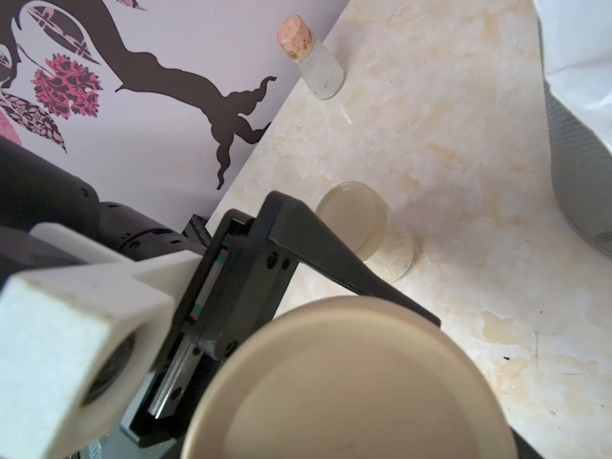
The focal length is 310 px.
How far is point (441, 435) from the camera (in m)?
0.07
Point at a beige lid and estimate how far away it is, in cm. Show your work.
Location: (349, 448)
Opposite edges: (189, 426), (508, 426)
Size in the image = 508 - 189 = 319 px
True size ~ 7.4 cm
Distance from the camera = focal length * true size / size in the image = 310 * 7.4 / 319 = 7.2 cm
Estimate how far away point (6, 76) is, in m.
0.43
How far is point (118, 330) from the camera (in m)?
0.06
